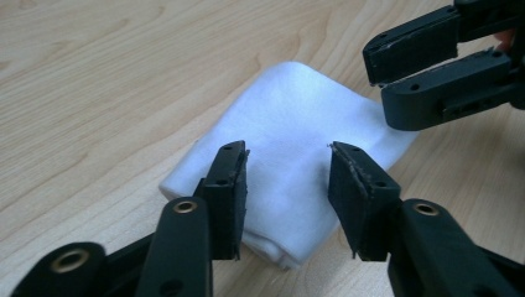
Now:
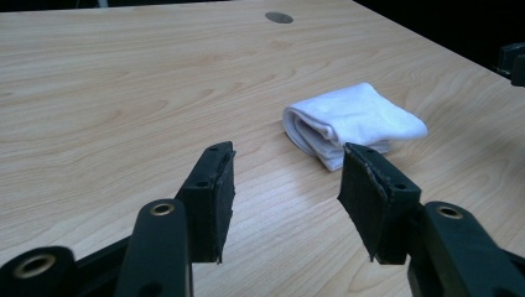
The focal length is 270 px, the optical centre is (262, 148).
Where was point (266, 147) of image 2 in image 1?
[99, 151]
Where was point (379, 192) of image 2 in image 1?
on the gripper
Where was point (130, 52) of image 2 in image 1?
out of view
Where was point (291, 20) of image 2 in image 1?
out of view
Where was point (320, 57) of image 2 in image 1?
out of view
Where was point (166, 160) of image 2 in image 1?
out of view
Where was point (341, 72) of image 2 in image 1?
[235, 0]
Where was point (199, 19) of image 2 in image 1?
out of view
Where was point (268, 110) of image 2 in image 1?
[109, 82]
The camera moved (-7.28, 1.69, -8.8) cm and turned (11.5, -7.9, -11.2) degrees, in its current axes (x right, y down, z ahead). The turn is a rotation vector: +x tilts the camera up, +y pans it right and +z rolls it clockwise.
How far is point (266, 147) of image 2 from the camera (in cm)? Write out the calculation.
Same point in image 1: (99, 151)
Lens distortion: small
With the camera's turn undone = (99, 151) rotated by (-11.5, 7.9, 11.2) degrees = (142, 177)
Shift in x = 142 − 266 = -124 px
Pixels from centre = 142 − 262 = -120 px
Depth = (focal length × move right − pixels from centre × move ahead) / shift = (270 × (-7.28) − (-120) × (-8.8)) / (-124) = (-1965.6 − 1056) / (-124) = -3021.6 / (-124) = 24.4 cm
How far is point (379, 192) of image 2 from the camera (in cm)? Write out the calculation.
Same point in image 1: it moves with the camera, so can't triangulate
Depth by eye ≈ 7.3 cm
